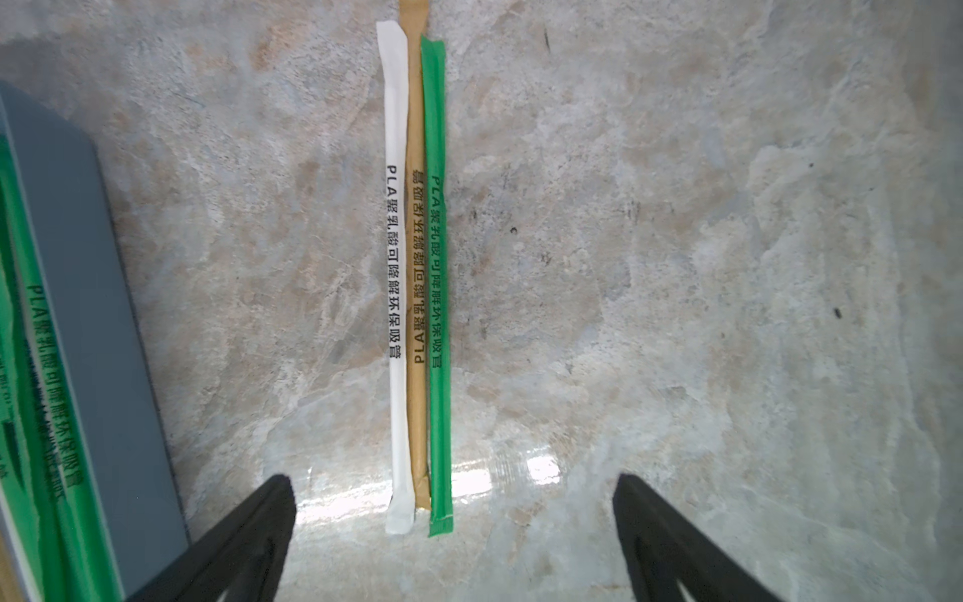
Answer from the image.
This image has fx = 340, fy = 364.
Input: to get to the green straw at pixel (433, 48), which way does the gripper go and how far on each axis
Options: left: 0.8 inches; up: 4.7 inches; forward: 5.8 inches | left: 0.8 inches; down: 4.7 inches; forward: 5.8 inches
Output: left: 0.8 inches; up: 4.7 inches; forward: 5.8 inches
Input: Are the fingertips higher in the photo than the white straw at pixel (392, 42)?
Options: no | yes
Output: no
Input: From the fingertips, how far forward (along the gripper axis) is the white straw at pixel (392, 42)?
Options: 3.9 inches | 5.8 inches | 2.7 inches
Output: 5.8 inches
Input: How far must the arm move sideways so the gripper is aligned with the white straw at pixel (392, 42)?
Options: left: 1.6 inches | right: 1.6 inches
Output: left: 1.6 inches
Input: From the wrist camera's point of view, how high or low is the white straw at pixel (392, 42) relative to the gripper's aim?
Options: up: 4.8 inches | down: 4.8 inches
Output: up: 4.8 inches
